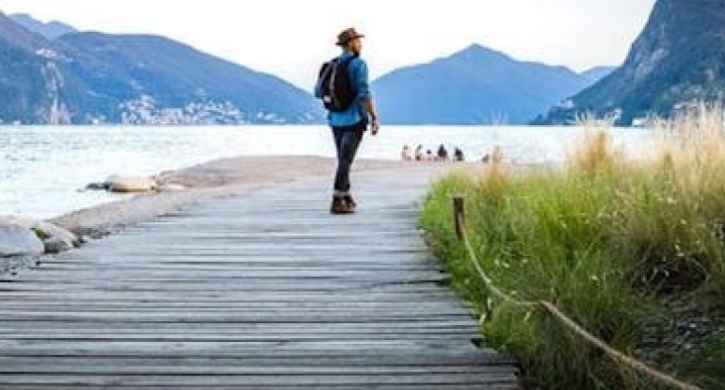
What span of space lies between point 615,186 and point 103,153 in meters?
58.9

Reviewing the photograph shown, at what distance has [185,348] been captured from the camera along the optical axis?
378 centimetres

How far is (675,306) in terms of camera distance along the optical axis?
161 inches

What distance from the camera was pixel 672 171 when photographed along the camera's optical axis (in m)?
5.55

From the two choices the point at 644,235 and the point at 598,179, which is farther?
the point at 598,179

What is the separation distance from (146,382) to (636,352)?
2.11 metres

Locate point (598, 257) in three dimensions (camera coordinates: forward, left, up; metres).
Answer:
(4.05, -1.16, -0.31)

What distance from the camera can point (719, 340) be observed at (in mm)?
3406

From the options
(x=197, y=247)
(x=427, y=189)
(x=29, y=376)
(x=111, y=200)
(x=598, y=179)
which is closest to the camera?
(x=29, y=376)

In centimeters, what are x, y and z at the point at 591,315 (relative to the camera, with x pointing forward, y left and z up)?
(358, -100, -53)

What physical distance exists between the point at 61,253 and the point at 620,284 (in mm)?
4832

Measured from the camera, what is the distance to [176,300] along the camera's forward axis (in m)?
4.94

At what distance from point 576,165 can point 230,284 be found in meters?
3.59

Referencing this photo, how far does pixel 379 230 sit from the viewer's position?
8.53 m

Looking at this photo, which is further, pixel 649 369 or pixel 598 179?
pixel 598 179

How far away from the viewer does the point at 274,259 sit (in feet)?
21.6

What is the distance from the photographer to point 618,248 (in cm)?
457

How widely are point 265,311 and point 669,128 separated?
4611mm

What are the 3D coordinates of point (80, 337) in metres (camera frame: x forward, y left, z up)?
(3.91, 1.46, -0.74)

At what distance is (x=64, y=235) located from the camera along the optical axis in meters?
9.96

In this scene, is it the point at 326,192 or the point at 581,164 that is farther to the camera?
the point at 326,192

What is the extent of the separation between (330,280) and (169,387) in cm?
262

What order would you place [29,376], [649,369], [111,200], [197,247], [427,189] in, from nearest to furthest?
[649,369] → [29,376] → [197,247] → [427,189] → [111,200]
